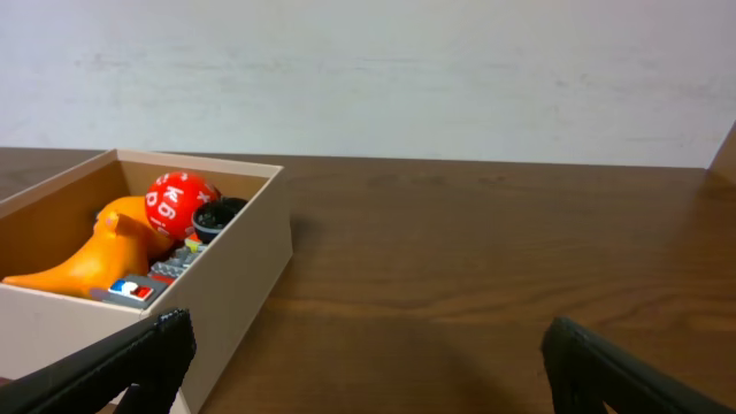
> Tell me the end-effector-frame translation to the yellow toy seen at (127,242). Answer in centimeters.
left: 19.1 centimeters / down: 7.8 centimeters / forward: 18.4 centimeters
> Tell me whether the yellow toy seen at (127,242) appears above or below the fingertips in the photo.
above
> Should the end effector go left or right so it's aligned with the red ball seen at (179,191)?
left
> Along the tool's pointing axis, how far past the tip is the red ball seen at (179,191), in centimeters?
roughly 22.2 centimeters
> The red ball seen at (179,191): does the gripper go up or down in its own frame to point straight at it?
down
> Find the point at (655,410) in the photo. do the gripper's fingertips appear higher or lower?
higher
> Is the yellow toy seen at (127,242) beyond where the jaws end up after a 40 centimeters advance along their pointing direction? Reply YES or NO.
NO
